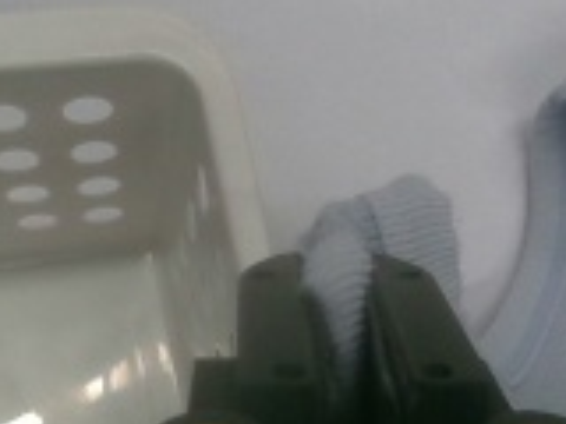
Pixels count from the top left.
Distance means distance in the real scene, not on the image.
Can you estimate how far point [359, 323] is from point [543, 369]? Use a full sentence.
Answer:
The distance separating point [543, 369] and point [359, 323] is roughly 12.8 cm.
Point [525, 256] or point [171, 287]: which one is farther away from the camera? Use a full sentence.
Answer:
Looking at point [525, 256] and point [171, 287], the one further back is point [525, 256].
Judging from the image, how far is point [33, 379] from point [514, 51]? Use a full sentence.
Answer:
The distance of point [33, 379] from point [514, 51] is about 17.2 cm.
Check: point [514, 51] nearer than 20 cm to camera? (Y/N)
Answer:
N.
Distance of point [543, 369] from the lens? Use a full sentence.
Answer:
In this image, the depth of point [543, 369] is roughly 20.6 cm.
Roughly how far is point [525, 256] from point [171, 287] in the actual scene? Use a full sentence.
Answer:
In the real scene, point [525, 256] and point [171, 287] are separated by 10.2 cm, point to point.
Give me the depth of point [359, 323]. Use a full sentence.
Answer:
Seen from the camera, point [359, 323] lies at a depth of 9.7 cm.
